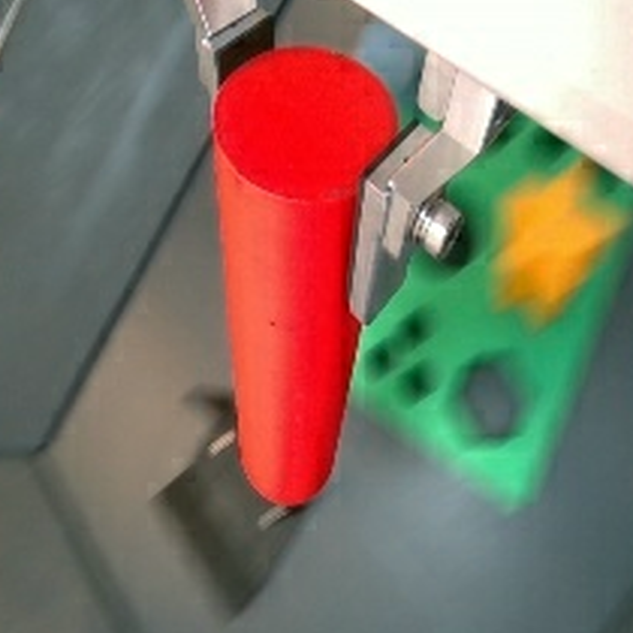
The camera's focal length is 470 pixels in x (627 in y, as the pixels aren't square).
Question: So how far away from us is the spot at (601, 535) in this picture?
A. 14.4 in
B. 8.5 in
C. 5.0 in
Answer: A

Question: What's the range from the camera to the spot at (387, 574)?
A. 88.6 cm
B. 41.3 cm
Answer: B

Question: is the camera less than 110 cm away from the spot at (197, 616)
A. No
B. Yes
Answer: B

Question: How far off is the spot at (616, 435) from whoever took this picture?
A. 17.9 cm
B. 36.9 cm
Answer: B

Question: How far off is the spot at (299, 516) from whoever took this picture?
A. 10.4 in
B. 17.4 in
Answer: B

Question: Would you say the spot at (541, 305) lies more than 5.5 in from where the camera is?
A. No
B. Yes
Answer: B

